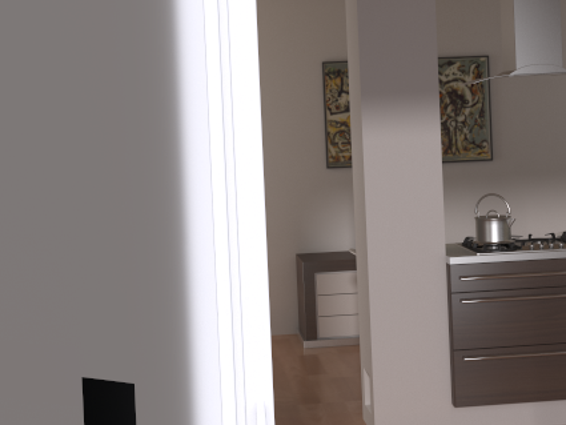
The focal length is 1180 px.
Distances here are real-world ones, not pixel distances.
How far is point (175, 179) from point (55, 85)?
0.30 metres

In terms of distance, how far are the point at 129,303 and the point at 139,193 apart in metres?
0.22

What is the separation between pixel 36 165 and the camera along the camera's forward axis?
2.38 metres

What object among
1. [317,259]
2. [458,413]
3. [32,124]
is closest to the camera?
[32,124]

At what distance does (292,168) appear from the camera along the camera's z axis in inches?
348

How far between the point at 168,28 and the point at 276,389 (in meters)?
5.03

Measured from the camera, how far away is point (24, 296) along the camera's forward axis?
2.40 meters

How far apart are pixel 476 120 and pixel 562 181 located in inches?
32.7

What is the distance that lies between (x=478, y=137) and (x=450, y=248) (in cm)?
282

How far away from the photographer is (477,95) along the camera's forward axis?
8913mm

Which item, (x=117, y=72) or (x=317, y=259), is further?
(x=317, y=259)

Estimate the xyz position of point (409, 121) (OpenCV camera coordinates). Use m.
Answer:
(0.64, -0.46, 5.93)

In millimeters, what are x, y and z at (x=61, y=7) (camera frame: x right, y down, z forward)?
(-445, -413, 2361)

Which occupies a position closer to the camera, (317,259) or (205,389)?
(205,389)

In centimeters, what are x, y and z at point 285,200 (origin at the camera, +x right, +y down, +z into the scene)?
(2, -9, 886)

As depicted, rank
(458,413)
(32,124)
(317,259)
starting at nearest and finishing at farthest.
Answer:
(32,124) → (458,413) → (317,259)

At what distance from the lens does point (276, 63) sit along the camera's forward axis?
8773 mm

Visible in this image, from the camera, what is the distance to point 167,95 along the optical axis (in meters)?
2.39

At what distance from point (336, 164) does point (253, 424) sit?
643cm

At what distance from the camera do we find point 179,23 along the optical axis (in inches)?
93.9

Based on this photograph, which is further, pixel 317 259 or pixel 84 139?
pixel 317 259

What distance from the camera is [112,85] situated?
2382 mm

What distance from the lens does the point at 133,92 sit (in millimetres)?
2387
